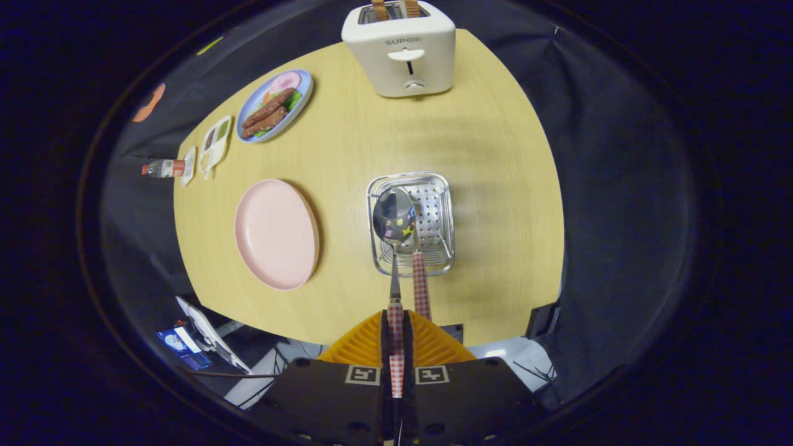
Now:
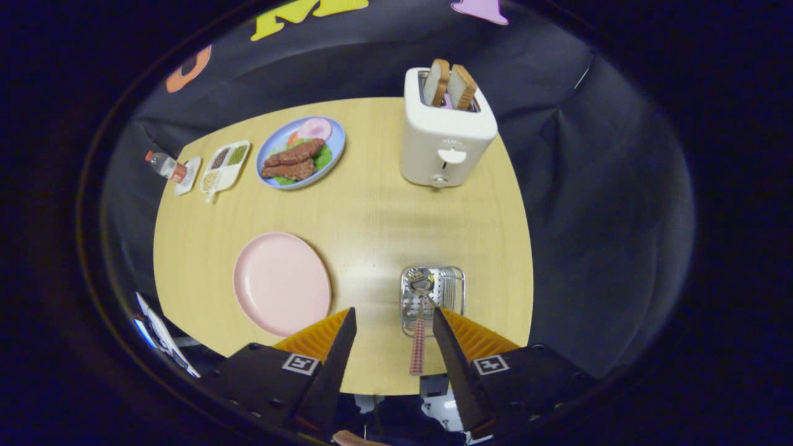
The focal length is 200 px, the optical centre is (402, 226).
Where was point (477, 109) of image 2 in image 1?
[427, 14]
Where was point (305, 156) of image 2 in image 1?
[275, 106]
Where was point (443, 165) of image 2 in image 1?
[409, 69]
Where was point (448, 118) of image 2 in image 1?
[391, 26]
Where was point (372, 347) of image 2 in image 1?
[372, 287]
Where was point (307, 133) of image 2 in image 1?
[277, 88]
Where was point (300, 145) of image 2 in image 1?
[271, 99]
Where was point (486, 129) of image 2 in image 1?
[439, 25]
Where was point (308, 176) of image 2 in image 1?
[280, 121]
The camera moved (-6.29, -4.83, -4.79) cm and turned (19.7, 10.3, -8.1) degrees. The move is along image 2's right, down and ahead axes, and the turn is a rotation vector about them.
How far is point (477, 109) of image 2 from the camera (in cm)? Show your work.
Match in image 1: (427, 14)
Lens distortion: too large to triangulate
Depth by eye: about 22.4 cm
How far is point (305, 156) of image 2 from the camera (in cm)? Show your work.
Match in image 1: (275, 106)
Lens distortion: too large to triangulate
Depth by eye: about 32.0 cm
